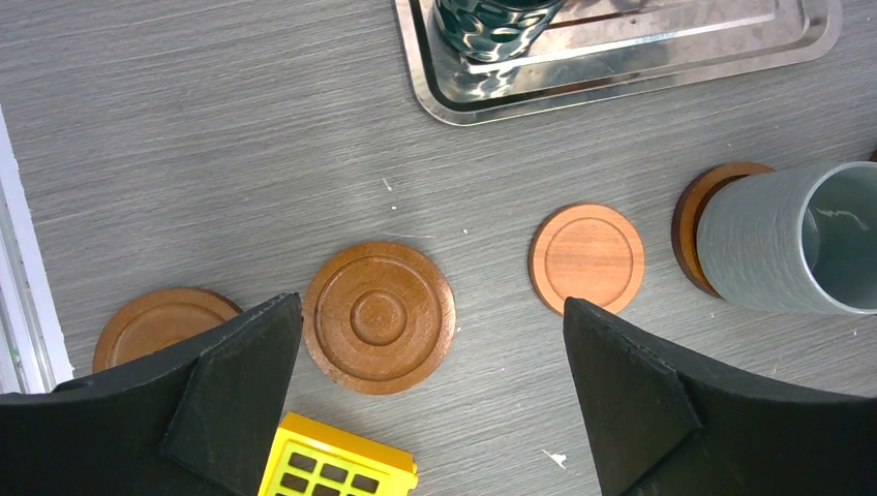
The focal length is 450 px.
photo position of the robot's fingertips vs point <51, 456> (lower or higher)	higher
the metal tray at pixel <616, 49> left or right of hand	right
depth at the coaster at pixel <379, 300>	32.2cm
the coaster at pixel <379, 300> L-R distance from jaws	left 4.0cm
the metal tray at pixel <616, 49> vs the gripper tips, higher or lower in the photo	higher
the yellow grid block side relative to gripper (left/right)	left
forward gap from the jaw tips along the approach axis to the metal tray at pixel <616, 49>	26.0cm
